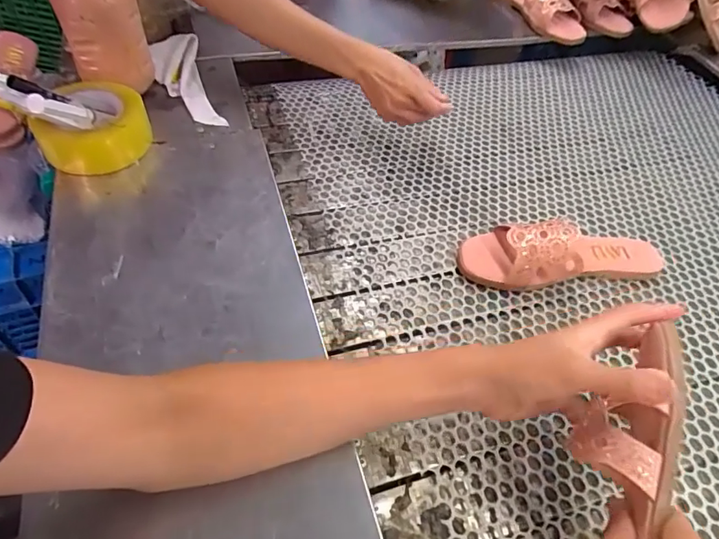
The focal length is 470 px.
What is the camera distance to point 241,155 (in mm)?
607

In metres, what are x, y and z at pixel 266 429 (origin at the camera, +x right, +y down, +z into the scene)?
(-0.065, 0.112, 0.332)

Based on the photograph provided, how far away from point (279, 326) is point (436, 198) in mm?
295

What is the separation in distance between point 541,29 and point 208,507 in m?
0.955

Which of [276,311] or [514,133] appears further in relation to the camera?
[514,133]

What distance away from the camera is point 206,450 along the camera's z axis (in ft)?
1.051

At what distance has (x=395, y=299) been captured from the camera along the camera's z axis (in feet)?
1.711

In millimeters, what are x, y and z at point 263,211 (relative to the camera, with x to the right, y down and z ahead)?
(-110, -67, 549)

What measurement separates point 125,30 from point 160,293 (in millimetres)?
348

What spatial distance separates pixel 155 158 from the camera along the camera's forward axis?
1.940ft

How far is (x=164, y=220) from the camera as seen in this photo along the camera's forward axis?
0.523 metres

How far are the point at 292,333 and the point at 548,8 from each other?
802mm

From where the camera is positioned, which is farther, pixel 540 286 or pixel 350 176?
pixel 350 176

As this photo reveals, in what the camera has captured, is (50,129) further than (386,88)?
No

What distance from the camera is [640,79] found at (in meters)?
0.900

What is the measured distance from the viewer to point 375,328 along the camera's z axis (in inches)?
19.41

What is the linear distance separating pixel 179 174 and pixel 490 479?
47.1cm

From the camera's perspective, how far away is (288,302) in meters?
0.465

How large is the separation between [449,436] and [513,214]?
0.325m

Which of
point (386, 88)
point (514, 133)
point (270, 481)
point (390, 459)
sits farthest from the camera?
point (514, 133)

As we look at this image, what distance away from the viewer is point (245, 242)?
0.512 metres

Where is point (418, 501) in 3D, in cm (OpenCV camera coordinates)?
(4.9, 19.4, 39.6)

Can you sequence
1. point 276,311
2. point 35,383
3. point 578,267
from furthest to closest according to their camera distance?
point 578,267 > point 276,311 > point 35,383
